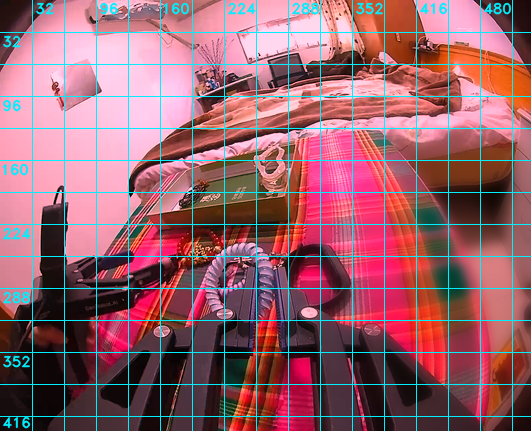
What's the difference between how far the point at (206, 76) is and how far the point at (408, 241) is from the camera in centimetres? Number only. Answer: 203.8
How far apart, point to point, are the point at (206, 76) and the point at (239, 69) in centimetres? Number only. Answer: 47.5
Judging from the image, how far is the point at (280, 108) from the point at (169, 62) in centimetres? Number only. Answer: 194.1
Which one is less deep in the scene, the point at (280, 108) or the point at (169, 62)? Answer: point at (280, 108)
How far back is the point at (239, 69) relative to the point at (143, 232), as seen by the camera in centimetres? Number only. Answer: 184.8
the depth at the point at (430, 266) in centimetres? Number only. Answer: 13.6
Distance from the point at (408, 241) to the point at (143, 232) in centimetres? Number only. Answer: 41.9
